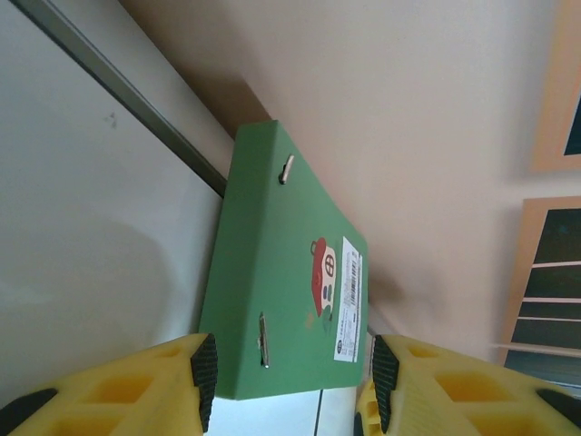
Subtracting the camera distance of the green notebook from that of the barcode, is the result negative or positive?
Positive.
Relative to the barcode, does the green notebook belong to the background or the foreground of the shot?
The foreground.
